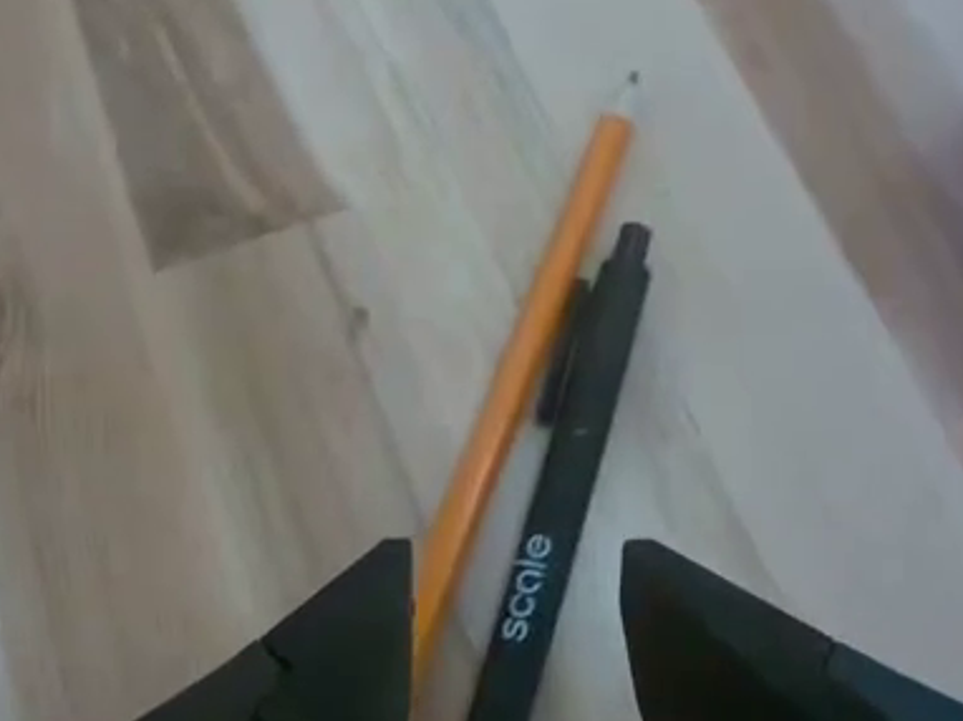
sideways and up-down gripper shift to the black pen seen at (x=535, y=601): right by 0.5 centimetres, then down by 1.9 centimetres
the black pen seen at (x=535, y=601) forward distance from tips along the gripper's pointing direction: 2.3 centimetres
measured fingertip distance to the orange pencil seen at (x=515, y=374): 5.3 centimetres
